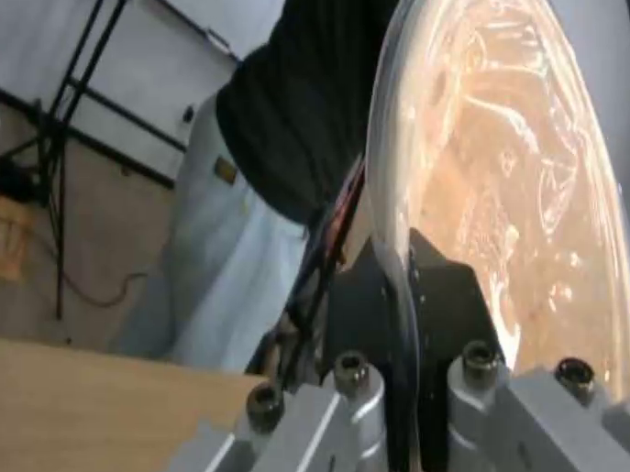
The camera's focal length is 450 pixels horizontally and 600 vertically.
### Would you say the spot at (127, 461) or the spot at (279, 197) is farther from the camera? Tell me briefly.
The spot at (279, 197), I'd say.

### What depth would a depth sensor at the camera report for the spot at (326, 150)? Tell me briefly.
I'd estimate 94.3 centimetres.

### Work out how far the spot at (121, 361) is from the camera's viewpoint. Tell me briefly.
Roughly 62.0 centimetres from the viewpoint.

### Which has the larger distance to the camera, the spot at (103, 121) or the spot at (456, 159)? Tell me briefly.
It's the spot at (103, 121).

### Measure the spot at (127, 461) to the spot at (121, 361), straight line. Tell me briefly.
Close to 12.5 centimetres.

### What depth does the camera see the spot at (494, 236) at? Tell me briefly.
About 18.4 centimetres.

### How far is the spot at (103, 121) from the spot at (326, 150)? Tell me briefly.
202.2 centimetres or so.

